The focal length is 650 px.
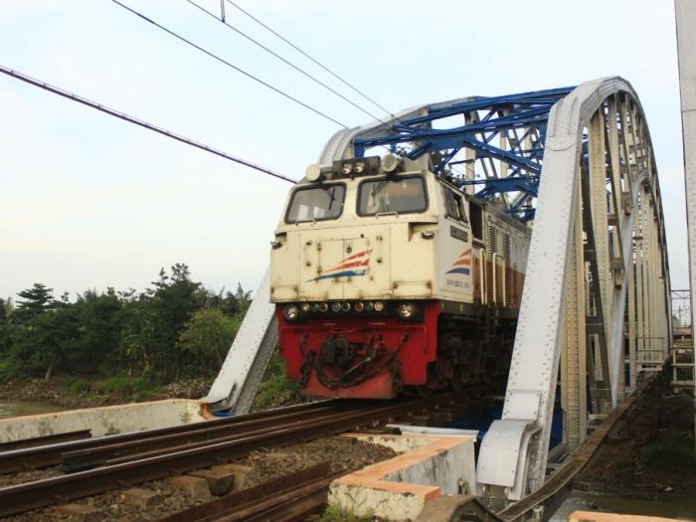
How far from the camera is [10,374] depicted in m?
32.4

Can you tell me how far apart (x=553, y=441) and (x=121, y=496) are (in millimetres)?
7461

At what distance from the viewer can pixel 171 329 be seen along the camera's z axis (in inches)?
1056

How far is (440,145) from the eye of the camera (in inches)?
642

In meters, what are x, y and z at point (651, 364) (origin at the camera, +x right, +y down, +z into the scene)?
(8.84, 3.01, 18.68)

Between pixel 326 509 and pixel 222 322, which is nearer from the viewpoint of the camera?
pixel 326 509

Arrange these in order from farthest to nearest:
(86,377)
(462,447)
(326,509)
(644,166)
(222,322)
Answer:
(86,377) > (222,322) > (644,166) > (462,447) > (326,509)

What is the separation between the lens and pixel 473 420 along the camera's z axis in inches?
401

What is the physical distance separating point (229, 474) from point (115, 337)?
27037mm

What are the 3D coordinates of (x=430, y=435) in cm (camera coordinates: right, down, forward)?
(86, 182, 673)

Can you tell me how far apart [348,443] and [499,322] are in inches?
237

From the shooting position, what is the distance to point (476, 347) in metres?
10.6

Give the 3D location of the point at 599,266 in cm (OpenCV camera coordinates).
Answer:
(426, 10, 1089)

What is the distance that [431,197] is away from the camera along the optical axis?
8.90m

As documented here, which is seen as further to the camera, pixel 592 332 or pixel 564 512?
pixel 592 332

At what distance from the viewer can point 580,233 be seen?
32.6 feet

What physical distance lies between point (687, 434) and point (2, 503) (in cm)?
981

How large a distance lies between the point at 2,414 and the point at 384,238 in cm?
2116

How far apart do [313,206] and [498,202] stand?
1139 centimetres

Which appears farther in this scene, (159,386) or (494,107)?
(159,386)

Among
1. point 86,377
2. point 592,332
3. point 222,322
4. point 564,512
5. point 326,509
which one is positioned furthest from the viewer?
point 86,377

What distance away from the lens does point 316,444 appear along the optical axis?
6575mm

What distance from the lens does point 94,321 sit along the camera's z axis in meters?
30.3
